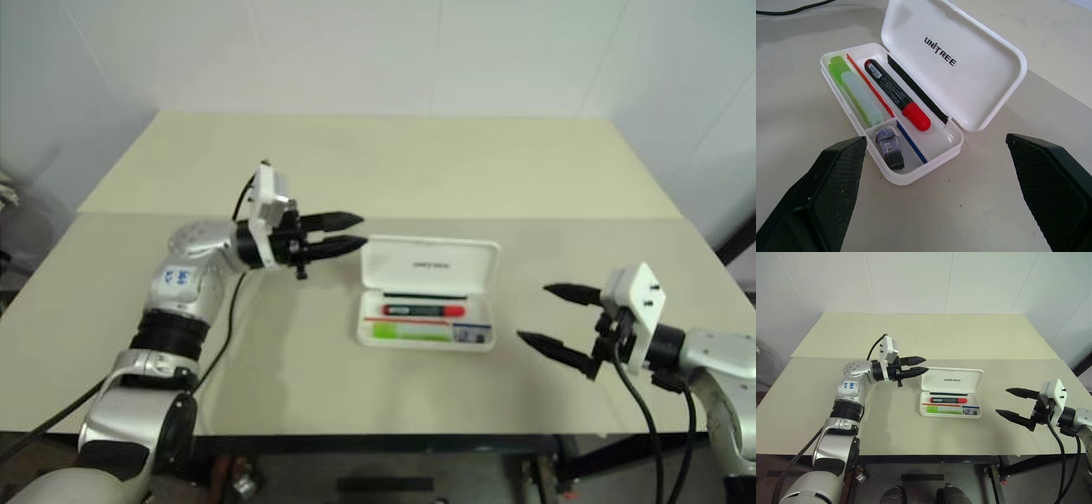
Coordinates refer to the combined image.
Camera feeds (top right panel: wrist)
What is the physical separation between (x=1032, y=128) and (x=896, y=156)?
17.2 centimetres

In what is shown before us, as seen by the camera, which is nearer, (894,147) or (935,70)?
(894,147)

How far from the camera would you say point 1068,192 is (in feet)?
0.204

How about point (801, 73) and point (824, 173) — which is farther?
point (801, 73)

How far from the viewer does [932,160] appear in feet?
0.624

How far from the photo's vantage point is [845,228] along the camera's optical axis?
0.246 feet

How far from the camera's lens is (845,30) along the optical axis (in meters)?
0.336

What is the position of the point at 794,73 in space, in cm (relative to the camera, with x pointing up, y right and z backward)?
(6.6, -16.1, -26.1)

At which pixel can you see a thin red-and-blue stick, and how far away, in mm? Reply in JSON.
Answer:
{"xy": [872, 87], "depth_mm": 241}

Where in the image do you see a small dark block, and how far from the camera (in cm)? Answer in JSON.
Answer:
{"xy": [890, 148], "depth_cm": 18.9}

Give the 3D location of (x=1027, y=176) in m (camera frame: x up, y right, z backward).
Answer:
(-0.020, 0.043, -0.084)

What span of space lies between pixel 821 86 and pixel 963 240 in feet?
0.752

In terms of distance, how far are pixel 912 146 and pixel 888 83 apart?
0.084 m

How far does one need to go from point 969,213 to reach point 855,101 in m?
0.157

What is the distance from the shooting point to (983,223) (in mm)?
176

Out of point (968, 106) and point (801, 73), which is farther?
point (801, 73)

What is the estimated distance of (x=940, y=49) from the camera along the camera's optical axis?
0.223m

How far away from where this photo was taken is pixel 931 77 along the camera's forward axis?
0.790 ft

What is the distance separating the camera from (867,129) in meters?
0.200
